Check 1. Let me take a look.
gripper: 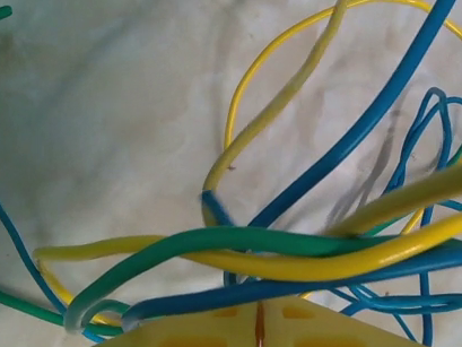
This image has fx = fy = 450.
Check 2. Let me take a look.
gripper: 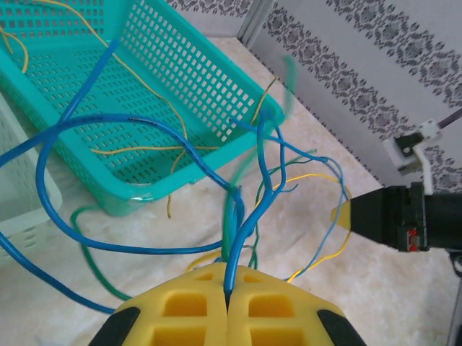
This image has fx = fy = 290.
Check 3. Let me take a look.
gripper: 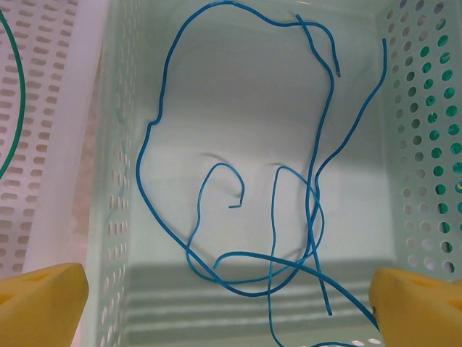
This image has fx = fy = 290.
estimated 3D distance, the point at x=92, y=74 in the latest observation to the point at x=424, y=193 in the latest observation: 0.26 m
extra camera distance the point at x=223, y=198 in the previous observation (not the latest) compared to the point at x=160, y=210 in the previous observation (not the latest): 0.05 m
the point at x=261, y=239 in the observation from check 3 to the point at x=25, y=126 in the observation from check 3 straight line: 0.20 m
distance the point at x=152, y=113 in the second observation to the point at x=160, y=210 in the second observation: 0.16 m
